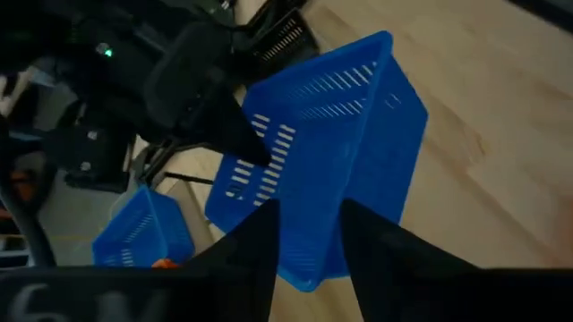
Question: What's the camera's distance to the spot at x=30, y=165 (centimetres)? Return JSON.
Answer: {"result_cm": 340.2}

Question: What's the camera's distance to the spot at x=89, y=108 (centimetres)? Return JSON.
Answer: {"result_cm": 18.2}

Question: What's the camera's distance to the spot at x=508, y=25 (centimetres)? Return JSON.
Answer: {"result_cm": 38.6}

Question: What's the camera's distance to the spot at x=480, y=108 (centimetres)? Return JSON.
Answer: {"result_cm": 38.5}

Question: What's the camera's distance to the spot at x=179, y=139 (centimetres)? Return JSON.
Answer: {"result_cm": 20.1}

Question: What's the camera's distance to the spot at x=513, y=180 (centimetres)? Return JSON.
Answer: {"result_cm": 35.2}

